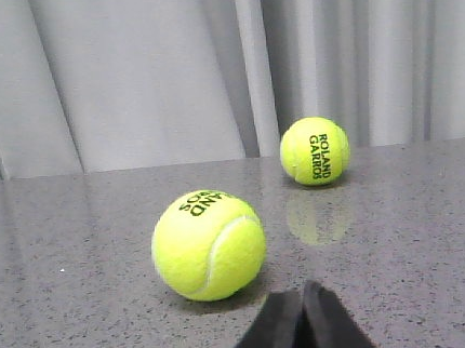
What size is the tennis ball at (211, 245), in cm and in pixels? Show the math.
Physical span ≈ 6.8 cm
Endpoints: (151, 245), (265, 245)
Span in pixels = 265 - 151 = 114 px
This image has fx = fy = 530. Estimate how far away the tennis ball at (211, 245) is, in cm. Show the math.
Distance from the camera = focal length * physical span / span in pixels = 530 * 6.8 / 114 = 31.6 cm
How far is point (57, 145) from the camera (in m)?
0.643
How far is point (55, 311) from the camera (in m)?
0.339
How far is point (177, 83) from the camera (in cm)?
62.9
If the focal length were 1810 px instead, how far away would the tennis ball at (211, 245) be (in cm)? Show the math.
Distance from the camera = focal length * physical span / span in pixels = 1810 * 6.8 / 114 = 108.0 cm
